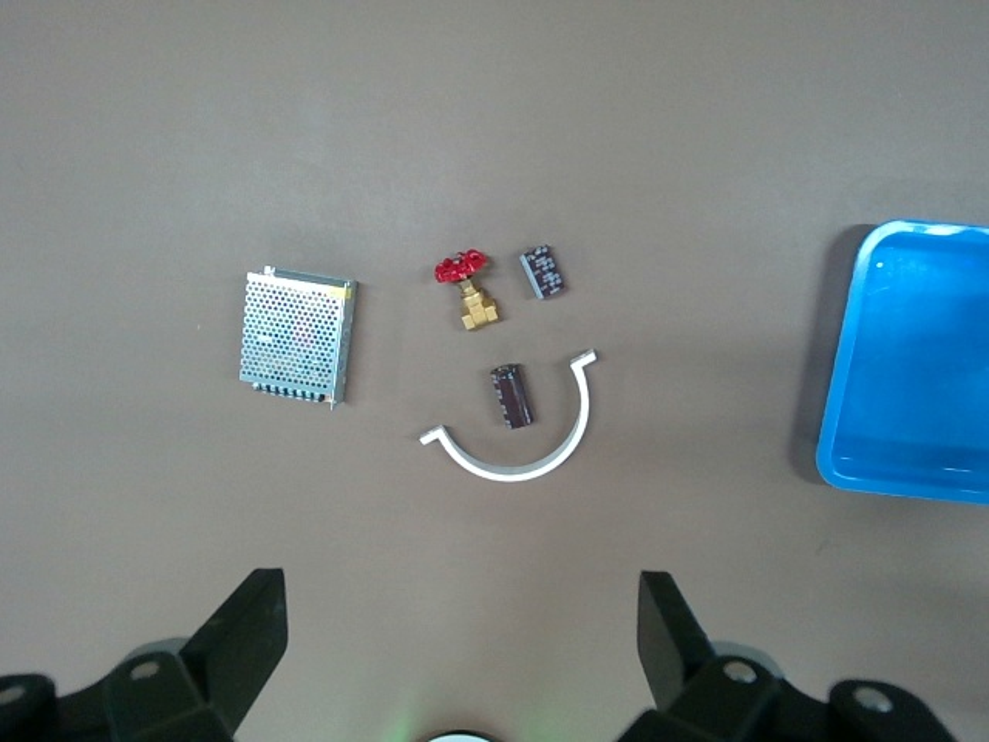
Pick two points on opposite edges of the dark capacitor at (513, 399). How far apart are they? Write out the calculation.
Physical size ≈ 6.6 cm
Edge pixels: (504, 364), (520, 427)
Size in pixels = sqrt((520 - 504)^2 + (427 - 364)^2) = 65 px
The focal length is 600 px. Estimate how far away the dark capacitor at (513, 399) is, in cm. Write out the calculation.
Distance from the camera = focal length * physical size / size in pixels = 600 * 6.6 / 65 = 60.9 cm
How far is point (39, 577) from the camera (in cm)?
70.1
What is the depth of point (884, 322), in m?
0.591
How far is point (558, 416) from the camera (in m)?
0.630
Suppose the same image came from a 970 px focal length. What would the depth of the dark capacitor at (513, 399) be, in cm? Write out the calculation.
Distance from the camera = focal length * physical size / size in pixels = 970 * 6.6 / 65 = 98.5 cm
